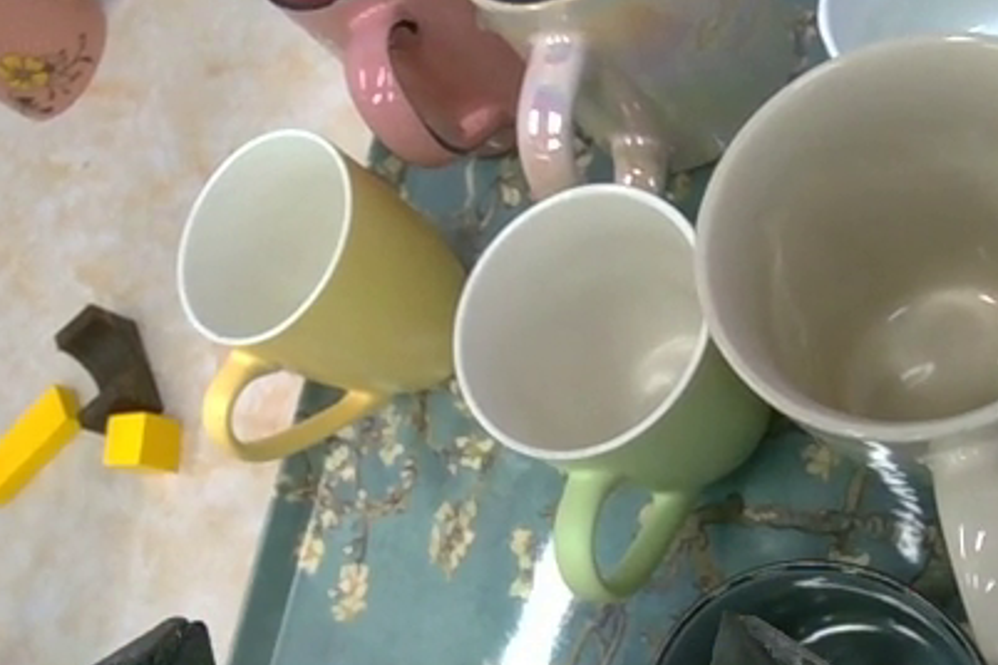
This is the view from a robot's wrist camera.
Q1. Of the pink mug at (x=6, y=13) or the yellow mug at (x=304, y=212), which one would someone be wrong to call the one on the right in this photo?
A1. the pink mug

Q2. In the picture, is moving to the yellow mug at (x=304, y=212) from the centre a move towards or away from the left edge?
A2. towards

